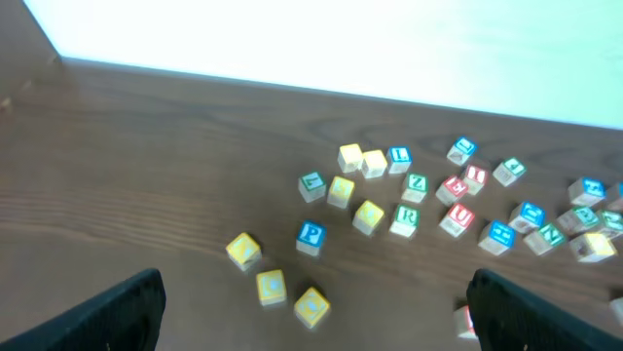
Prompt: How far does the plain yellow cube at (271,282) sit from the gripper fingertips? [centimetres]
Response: The gap is 29 centimetres.

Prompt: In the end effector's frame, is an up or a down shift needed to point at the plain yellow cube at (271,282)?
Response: Move the gripper down.

